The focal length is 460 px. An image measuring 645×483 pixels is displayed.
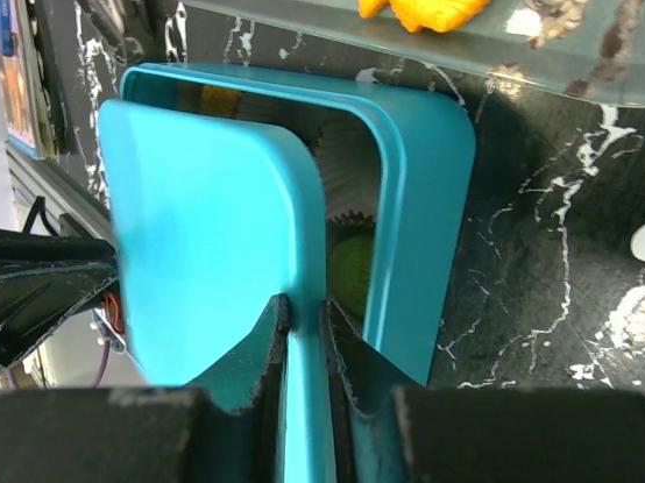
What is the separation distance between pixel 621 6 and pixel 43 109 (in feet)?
1.742

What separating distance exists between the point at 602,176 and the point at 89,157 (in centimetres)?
44.9

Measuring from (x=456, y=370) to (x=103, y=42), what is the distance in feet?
1.204

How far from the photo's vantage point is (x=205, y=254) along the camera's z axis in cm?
19.1

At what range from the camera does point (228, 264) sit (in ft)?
0.581

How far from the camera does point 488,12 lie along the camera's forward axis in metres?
0.163

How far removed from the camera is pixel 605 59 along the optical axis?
14.4 cm

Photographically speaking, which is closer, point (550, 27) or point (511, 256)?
point (550, 27)

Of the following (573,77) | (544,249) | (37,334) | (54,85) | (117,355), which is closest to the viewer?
(573,77)

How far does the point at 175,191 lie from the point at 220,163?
0.046m

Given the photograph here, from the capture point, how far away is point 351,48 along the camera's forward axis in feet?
0.694

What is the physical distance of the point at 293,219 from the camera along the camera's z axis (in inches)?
5.46

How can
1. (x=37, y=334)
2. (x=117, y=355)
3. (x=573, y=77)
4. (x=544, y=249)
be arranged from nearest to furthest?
(x=573, y=77) < (x=544, y=249) < (x=37, y=334) < (x=117, y=355)

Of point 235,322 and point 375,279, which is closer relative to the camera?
point 375,279

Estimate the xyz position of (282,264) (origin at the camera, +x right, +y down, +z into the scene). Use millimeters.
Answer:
(-13, 7, 147)

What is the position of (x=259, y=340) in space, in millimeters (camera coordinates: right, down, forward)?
(-14, 22, 103)

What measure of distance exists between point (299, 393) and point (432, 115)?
10.8cm

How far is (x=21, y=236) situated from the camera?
0.837 feet

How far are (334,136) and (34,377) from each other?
3.345 feet

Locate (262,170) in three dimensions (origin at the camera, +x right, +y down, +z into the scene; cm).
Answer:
(-1.9, -2.2, 14.3)

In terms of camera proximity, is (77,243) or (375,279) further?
(77,243)

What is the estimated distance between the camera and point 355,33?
7.44 inches

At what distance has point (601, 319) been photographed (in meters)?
0.169
